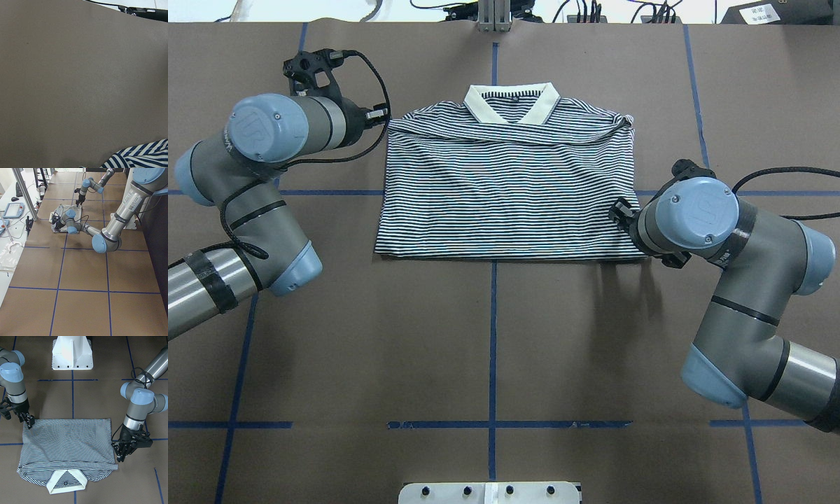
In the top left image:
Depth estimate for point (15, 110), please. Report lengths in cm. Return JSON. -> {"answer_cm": 23.5}
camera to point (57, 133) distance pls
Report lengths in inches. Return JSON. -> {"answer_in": 9.4}
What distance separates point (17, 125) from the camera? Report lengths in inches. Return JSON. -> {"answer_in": 9.0}
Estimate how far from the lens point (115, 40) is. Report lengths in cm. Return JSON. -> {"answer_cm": 33.9}
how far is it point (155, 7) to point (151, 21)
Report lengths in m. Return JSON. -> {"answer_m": 0.259}
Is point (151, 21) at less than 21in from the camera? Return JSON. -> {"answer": true}
